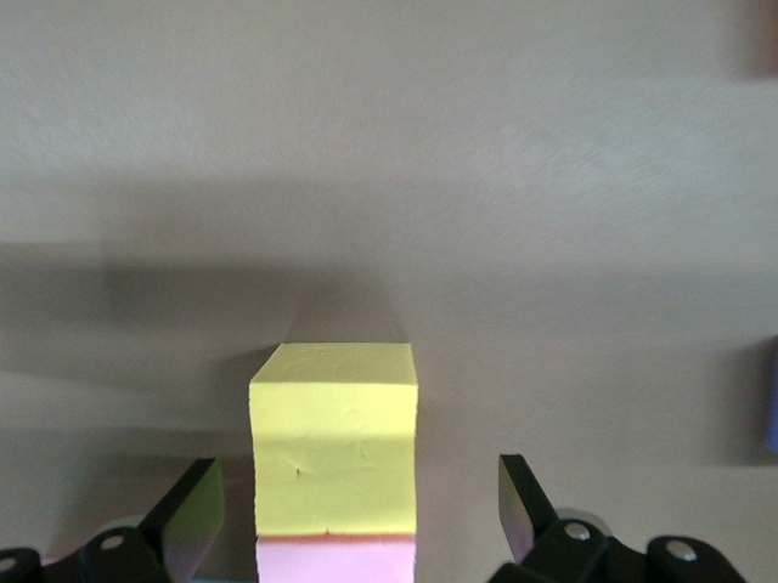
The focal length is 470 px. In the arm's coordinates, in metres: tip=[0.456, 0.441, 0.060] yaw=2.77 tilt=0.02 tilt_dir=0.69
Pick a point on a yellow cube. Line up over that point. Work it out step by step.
Yellow cube: at (334, 454)
Spot straight below the gripper: (362, 455)
Gap right in the picture ≈ -0.010 m
Gap up in the picture ≈ 0.000 m
Picture right, in the arm's axes = (cos(yaw), sin(yaw)) = (cos(2.77), sin(2.77)) = (-0.932, 0.363)
Picture up, in the arm's axes = (-sin(yaw), cos(yaw)) = (-0.363, -0.932)
Move = gap right * picture right + gap up * picture up = -0.010 * (-0.932, 0.363) + 0.000 * (-0.363, -0.932) = (0.009, -0.004) m
New position = tip + move = (0.456, 0.441) + (0.009, -0.004) = (0.465, 0.437) m
Distance to move = sqrt(0.009^2 + (-0.004)^2) = 0.010 m
Lined up to begin with (within 0.02 m)? 0.010 < 0.02, so yes
